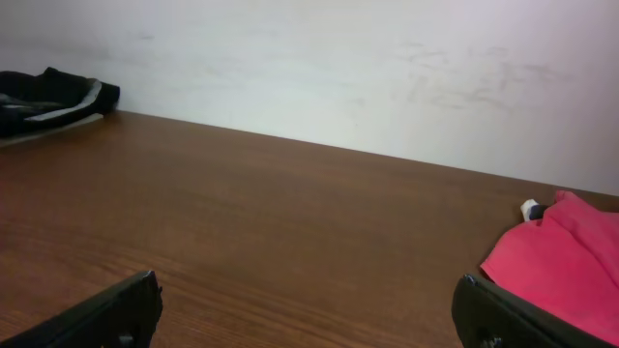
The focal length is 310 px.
Q1. Estimate the camera's range to the spot at pixel column 542, row 118. Measure in mm.
A1. 523 millimeters

Q2. Now determine: the spot at pixel column 553, row 317 or the spot at pixel column 467, row 118, which is farther from the camera?
A2. The spot at pixel column 467, row 118

Q3. How far is the spot at pixel column 236, row 99 from me, looking through this camera in mm?
A3. 661 millimeters

Q4. Camera-to-spot at pixel column 207, row 308 range in mm?
A4. 289 millimeters

Q5. How far back from the lens is the spot at pixel column 19, row 146 in mm?
A5. 548 millimeters

Q6. Where along the depth axis is the spot at pixel column 213, row 228, counting from the camera in mm?
A6. 391 millimeters

